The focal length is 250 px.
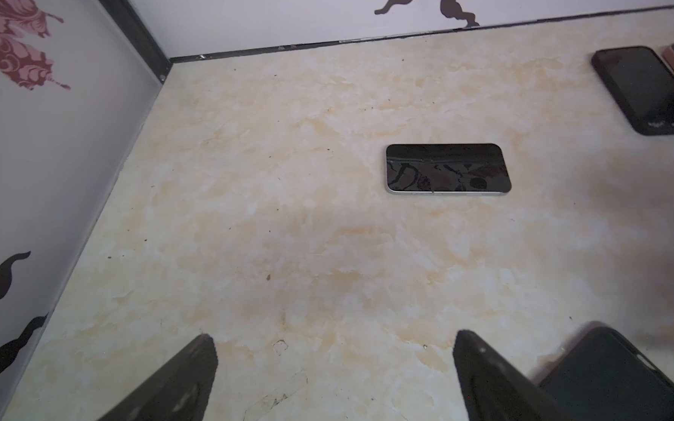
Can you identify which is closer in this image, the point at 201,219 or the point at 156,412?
the point at 156,412

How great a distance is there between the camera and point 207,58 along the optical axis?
0.518m

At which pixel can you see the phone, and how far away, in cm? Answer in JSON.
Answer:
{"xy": [448, 168], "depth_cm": 32.2}

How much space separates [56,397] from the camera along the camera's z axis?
261 mm

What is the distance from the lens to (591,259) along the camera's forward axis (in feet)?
0.872

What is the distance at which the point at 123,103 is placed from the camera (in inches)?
18.22

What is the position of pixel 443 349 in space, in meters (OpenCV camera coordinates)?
(0.101, 0.123, 0.245)

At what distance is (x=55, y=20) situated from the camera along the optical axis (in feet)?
1.183

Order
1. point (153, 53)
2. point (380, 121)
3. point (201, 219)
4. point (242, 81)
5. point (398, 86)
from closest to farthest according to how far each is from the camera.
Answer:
1. point (201, 219)
2. point (380, 121)
3. point (398, 86)
4. point (242, 81)
5. point (153, 53)

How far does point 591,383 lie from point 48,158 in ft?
2.208

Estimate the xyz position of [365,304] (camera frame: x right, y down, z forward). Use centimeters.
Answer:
(3.0, 9.2, 26.9)

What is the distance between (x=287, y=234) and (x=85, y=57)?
445 millimetres

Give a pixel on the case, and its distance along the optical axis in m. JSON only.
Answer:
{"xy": [612, 385], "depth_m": 0.219}

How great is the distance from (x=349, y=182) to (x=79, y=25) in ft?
1.624

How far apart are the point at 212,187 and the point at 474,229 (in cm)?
34.4

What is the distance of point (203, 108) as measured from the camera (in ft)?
1.422

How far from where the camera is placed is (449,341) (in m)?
0.247

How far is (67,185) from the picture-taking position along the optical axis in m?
0.373

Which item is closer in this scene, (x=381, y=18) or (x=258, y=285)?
(x=258, y=285)
